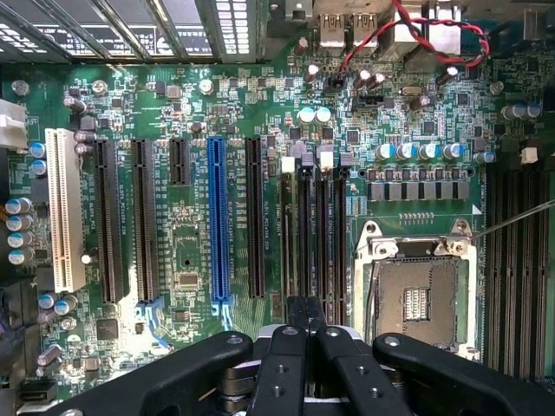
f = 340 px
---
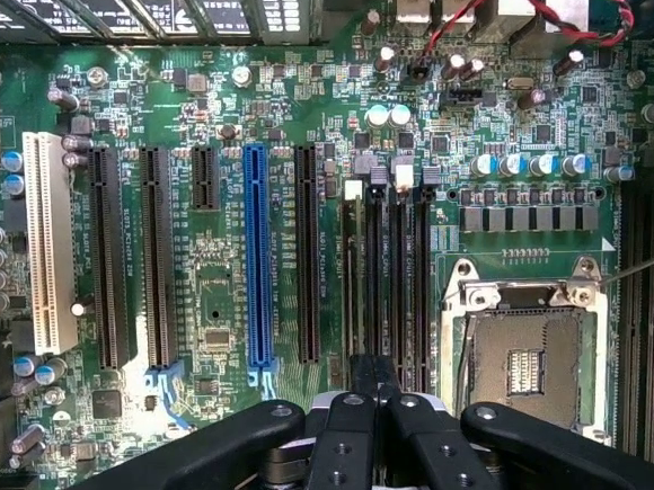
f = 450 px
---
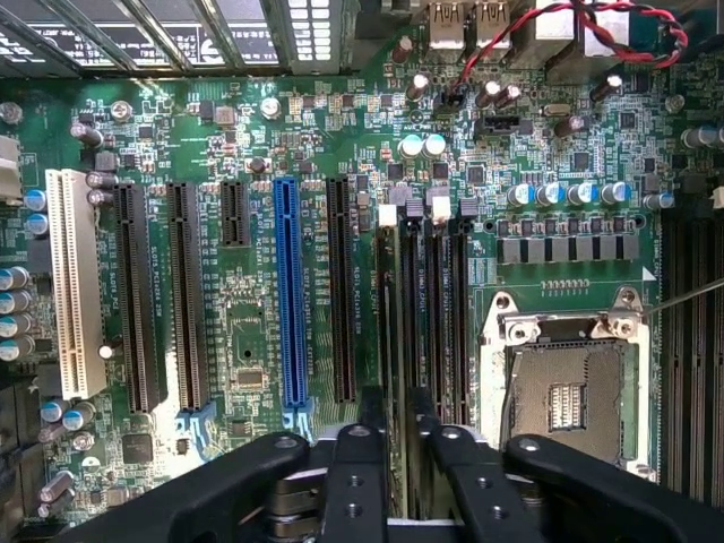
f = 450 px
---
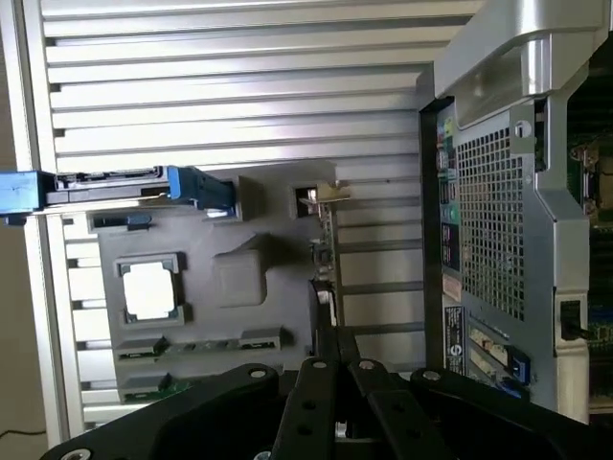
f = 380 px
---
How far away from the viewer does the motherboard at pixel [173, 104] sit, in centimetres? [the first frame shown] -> 19.2
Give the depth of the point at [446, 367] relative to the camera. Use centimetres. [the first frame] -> 8.8
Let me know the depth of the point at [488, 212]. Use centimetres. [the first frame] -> 20.6
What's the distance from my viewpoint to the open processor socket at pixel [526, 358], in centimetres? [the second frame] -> 19.5
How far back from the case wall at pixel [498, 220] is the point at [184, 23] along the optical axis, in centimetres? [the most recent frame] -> 10.8
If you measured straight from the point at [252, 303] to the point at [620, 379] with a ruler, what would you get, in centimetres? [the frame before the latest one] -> 16.3
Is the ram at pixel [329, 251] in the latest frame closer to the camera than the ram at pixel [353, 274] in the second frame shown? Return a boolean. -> false
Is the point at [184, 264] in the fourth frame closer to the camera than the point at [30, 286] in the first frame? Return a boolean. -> false
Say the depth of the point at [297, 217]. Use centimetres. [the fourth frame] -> 30.7
